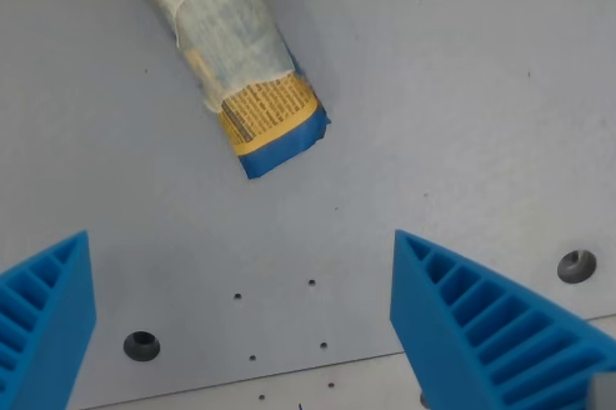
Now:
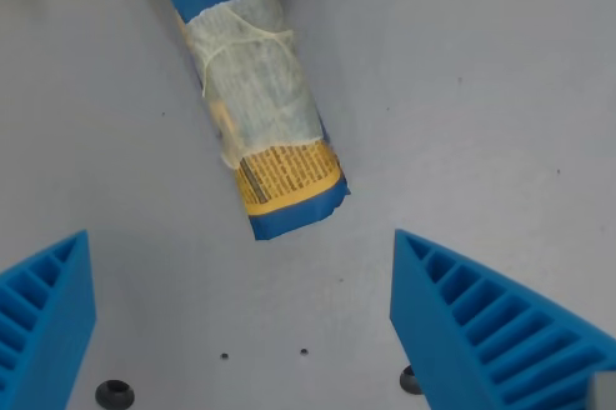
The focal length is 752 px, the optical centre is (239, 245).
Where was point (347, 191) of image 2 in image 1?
[328, 120]
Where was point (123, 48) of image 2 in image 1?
[98, 13]
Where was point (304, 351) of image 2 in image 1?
[311, 282]
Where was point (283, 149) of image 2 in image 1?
[258, 86]
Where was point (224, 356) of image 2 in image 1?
[237, 297]
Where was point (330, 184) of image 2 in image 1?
[308, 114]
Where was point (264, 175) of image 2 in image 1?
[245, 114]
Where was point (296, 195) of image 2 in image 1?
[278, 129]
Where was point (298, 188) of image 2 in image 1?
[278, 122]
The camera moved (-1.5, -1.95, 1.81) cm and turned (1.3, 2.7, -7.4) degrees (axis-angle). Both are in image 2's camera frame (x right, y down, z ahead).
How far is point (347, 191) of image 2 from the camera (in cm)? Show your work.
Same point in image 1: (328, 120)
Lens distortion: small
With the camera's turn undone = (328, 120) rotated by (-1.3, -2.7, 7.4) degrees = (306, 148)
Parallax in y = 148 - 191 = -43 px
Pixels from centre = 148 - 245 = -97 px
Depth = (focal length · move down - pixels from centre · move ahead) / parallax = (752 · (-1.95) - (-97) · 1.81) / (-43) = (-1466.4 - (-175.57)) / (-43) = -1290.83 / (-43) = 30.0 cm
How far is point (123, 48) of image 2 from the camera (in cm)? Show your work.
Same point in image 1: (98, 13)
Lens distortion: small
With the camera's turn undone = (98, 13) rotated by (-1.3, -2.7, 7.4) degrees = (92, 11)
Parallax in y = 11 - 48 = -37 px
Pixels from centre = 11 - 245 = -234 px
Depth = (focal length · move down - pixels from centre · move ahead) / parallax = (752 · (-1.95) - (-234) · 1.81) / (-37) = (-1466.4 - (-423.54)) / (-37) = -1042.86 / (-37) = 28.2 cm
